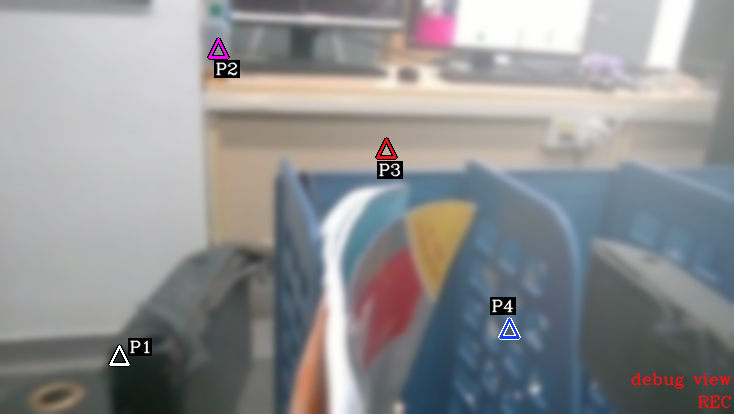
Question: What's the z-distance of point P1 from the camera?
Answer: 7 cm.

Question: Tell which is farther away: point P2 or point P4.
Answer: Point P2.

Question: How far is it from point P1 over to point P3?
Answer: 152 cm.

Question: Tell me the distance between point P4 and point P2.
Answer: 135 cm.

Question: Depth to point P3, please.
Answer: 157 cm.

